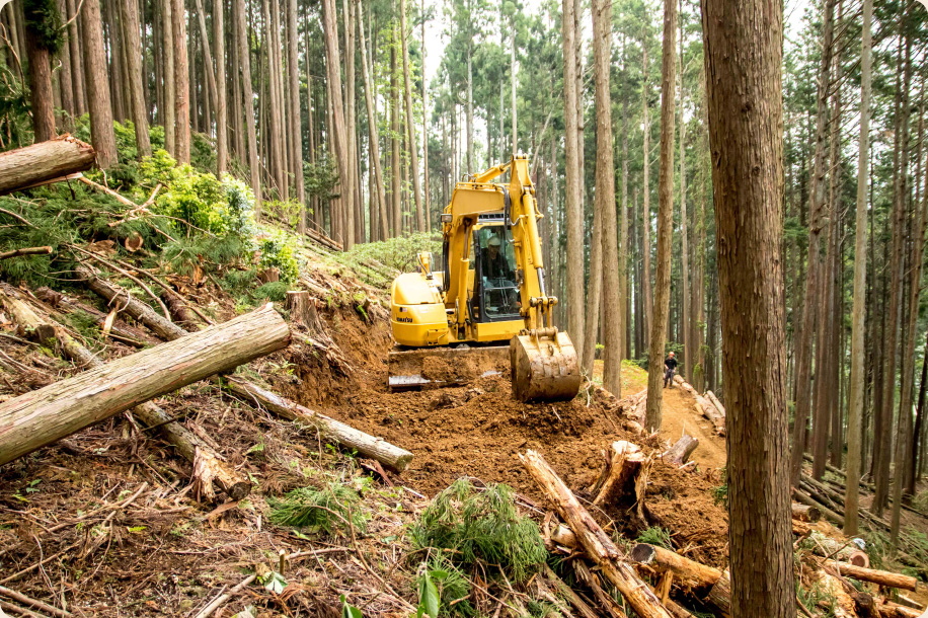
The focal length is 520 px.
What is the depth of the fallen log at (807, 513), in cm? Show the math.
Edges: (791, 509), (820, 517)
Physical span ≈ 30.3 cm
Span in pixels = √((820 - 791)² + (517 - 509)²) = 30 px
Distance from the camera = focal length · physical span / span in pixels = 520 · 30.3 / 30 = 525.2 cm
